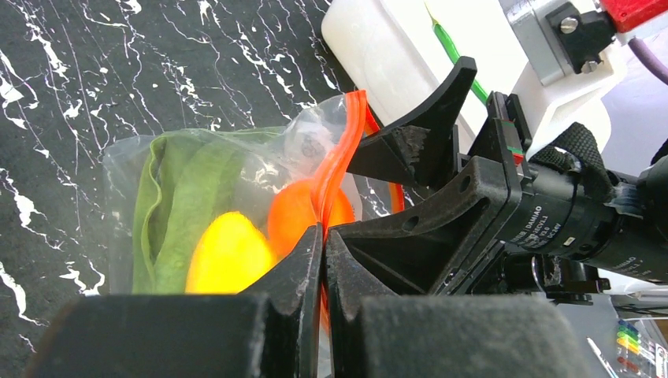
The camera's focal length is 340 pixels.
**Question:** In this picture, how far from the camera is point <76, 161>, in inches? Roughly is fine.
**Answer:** Close to 13 in.

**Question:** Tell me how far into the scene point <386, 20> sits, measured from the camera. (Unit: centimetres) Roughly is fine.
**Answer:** It's about 38 cm away.

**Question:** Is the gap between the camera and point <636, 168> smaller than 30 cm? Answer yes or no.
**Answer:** no

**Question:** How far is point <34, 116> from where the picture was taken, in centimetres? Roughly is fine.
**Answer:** It's 31 cm away.

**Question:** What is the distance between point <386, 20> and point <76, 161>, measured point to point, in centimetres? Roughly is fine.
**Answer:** 35 cm

